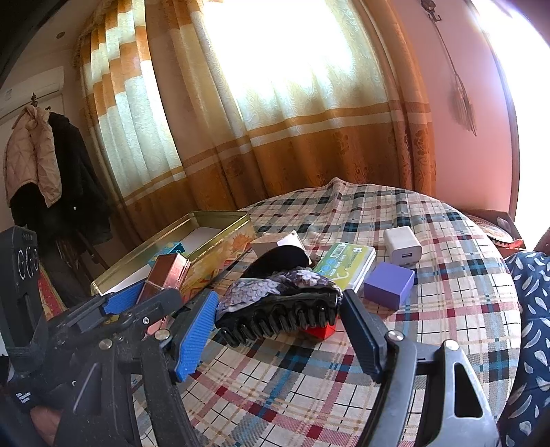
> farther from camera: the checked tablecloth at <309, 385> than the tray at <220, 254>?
No
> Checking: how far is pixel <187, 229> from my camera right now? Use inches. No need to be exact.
18
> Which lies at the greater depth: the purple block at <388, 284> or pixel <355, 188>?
pixel <355, 188>
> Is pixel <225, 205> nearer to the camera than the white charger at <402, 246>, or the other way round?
white charger at <402, 246>
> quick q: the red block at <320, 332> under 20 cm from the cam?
Yes
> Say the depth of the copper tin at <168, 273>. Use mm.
154
